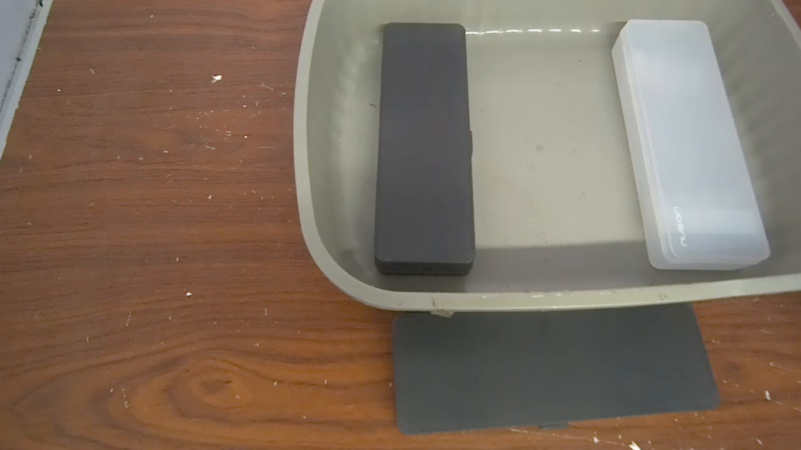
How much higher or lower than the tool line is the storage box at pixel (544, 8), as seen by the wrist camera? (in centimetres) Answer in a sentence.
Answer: In the wrist camera image, the vertical offset of the storage box at pixel (544, 8) from the gripper's pointing line is 9.0 centimeters up.
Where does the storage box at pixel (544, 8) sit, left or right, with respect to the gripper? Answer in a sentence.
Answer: Compared with the jaws, the storage box at pixel (544, 8) is off to the right.
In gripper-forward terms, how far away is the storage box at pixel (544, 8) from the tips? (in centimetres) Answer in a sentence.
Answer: To be level with the storage box at pixel (544, 8), the gripper must still advance 31.6 centimeters.
